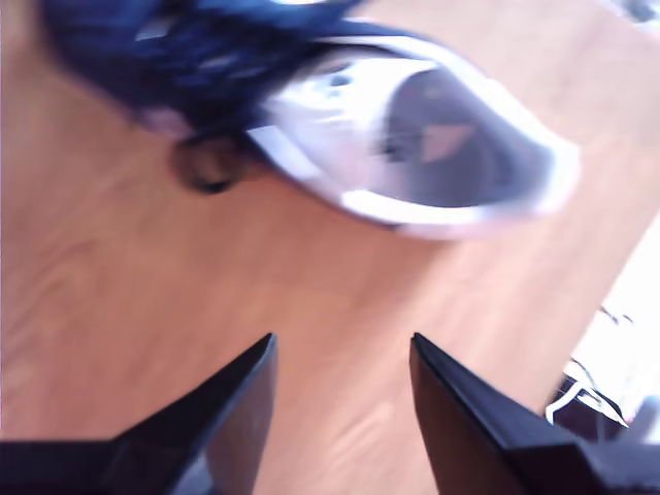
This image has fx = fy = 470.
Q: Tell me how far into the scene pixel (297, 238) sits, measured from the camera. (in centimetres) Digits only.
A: 28.1
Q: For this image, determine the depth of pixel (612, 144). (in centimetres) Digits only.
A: 28.1
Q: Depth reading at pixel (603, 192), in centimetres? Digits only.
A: 28.3
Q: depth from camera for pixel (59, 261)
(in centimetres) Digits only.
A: 27.9
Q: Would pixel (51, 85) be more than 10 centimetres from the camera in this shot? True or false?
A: true
